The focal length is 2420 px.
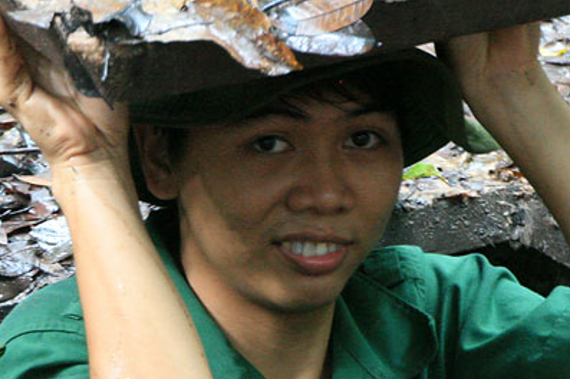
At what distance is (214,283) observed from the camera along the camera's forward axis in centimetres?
480

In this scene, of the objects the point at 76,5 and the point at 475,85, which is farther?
the point at 475,85

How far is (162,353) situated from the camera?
410 centimetres

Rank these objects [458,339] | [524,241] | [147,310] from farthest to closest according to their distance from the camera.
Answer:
1. [524,241]
2. [458,339]
3. [147,310]

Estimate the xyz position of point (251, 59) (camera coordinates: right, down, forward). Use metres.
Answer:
(-0.04, -0.17, 3.11)

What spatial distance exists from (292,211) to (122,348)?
505mm

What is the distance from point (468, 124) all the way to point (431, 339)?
0.52 metres

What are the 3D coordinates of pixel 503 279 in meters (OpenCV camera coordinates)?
(0.51, 0.21, 5.61)

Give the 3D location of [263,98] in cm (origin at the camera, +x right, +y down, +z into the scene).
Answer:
(-4, -16, 413)

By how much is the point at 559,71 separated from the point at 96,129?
341 cm

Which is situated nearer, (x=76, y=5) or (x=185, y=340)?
(x=76, y=5)

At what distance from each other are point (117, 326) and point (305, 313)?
832 millimetres

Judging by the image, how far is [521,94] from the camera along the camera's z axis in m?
4.56

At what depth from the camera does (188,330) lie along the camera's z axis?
4.21m

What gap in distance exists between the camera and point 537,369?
526cm

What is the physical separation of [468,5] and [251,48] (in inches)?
21.8

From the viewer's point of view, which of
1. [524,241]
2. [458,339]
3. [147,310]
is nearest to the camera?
[147,310]

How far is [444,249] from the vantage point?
6738 millimetres

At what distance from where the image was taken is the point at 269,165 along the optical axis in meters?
4.40

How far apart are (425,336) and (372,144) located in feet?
2.75

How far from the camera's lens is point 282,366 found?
16.3ft

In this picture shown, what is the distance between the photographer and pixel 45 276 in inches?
232

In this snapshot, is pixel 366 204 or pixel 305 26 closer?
pixel 305 26
